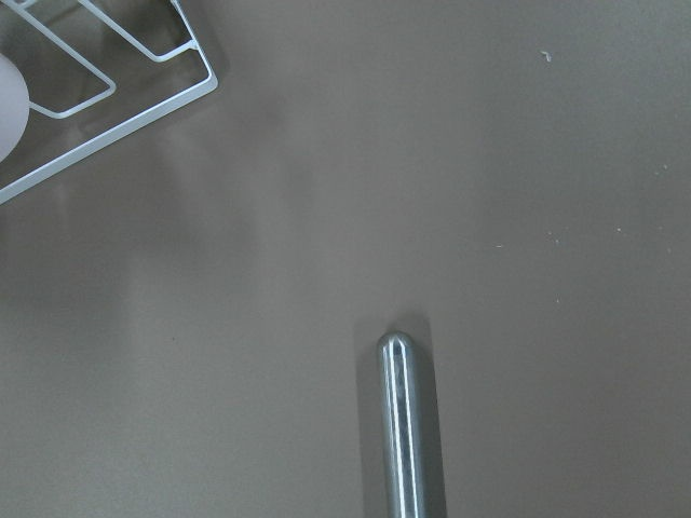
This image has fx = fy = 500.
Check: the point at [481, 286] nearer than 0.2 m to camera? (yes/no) No.
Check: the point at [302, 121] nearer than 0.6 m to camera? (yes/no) Yes.
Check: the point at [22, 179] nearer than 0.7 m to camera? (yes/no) Yes.
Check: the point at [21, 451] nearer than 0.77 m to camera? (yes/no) Yes.
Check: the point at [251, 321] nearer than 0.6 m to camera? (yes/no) Yes.
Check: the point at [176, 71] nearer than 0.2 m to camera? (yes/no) No.
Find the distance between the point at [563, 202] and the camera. Maybe 0.313 m.
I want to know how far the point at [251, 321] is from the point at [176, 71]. Approximately 0.167 m.
